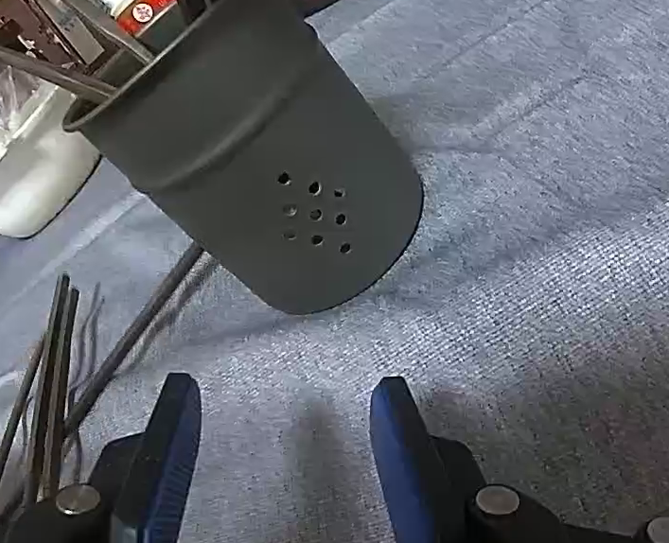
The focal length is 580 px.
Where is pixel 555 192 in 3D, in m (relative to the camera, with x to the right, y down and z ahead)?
(0.067, -0.023, 0.165)

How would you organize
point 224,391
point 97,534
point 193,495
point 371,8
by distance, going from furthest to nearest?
1. point 371,8
2. point 224,391
3. point 193,495
4. point 97,534

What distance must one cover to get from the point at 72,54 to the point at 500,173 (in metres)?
1.633

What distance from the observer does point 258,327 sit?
21.0 centimetres

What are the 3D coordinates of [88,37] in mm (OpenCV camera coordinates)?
(-703, -675, 1475)

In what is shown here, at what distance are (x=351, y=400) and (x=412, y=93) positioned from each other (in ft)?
0.489

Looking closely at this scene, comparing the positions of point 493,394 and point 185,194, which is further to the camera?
point 185,194

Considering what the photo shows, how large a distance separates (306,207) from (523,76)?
4.30 inches

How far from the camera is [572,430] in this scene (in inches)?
4.73

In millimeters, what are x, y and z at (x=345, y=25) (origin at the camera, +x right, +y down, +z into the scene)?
(10, -161, 358)

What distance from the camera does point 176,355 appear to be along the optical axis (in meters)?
0.230

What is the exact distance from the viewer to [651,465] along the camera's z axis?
103 millimetres

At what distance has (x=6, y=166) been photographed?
44.4cm

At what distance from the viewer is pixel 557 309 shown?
141 millimetres

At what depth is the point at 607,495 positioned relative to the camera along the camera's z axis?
0.347ft

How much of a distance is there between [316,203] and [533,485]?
0.320ft

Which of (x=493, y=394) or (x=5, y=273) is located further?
(x=5, y=273)

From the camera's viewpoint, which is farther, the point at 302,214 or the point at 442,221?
the point at 442,221

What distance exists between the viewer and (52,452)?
0.743 feet

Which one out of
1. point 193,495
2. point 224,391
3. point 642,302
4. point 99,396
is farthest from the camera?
point 99,396

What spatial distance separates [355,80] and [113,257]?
0.180m

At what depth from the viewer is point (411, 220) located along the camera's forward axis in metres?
0.192

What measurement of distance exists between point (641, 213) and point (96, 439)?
0.724 feet
